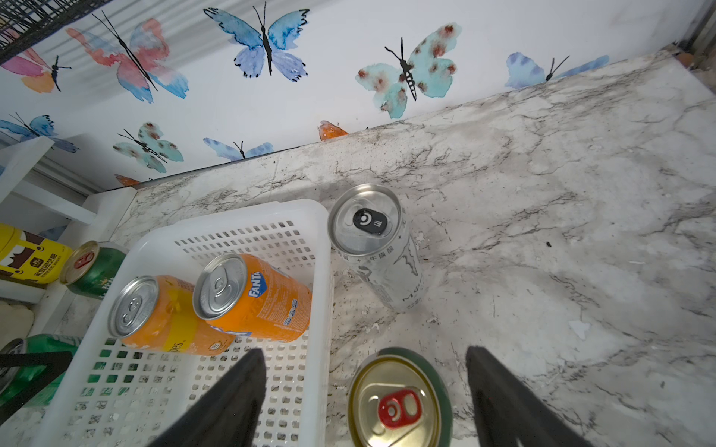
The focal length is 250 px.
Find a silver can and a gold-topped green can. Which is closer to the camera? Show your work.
Silver can: pixel (369, 228), depth ~ 16.8 cm
Gold-topped green can: pixel (93, 264), depth ~ 29.5 cm
Compare the depths: 16.8 < 29.5
Closer: silver can
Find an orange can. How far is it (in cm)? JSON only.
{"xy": [252, 300], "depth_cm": 20.9}
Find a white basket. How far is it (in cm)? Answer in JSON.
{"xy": [125, 392], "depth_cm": 25.9}
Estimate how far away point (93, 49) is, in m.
0.38
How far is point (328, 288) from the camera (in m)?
0.20
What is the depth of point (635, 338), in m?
0.21
